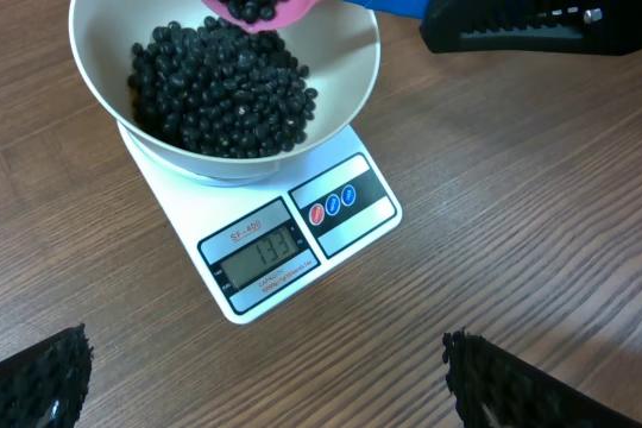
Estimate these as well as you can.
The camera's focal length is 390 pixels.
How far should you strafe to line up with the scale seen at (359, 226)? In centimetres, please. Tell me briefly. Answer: About 5.9 centimetres to the right, I think.
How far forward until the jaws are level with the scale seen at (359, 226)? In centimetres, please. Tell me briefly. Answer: 17.8 centimetres.
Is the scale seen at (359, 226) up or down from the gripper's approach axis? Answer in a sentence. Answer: You'd move down.
